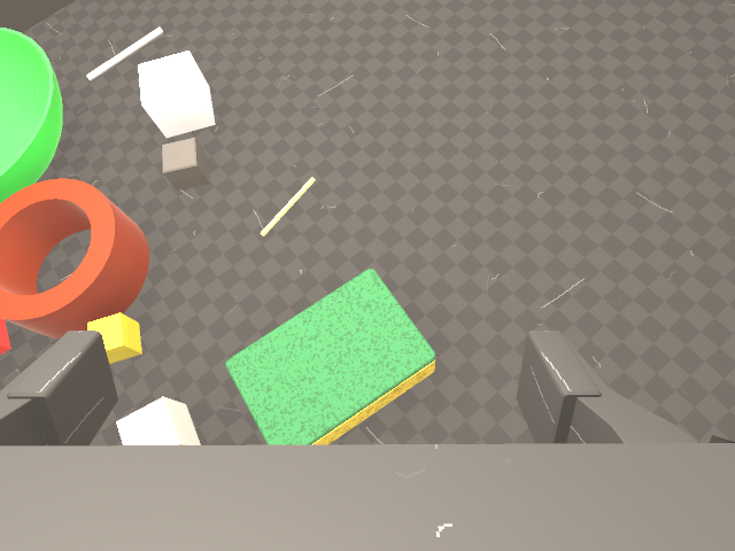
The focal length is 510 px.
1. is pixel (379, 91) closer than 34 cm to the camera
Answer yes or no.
No.
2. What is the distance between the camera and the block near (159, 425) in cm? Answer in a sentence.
The distance from the camera to the block near (159, 425) is 31.9 cm.
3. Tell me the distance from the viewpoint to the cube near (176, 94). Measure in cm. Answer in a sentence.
The picture puts the cube near (176, 94) at a depth of 40.8 cm.
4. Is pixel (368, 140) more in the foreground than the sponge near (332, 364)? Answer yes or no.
No.
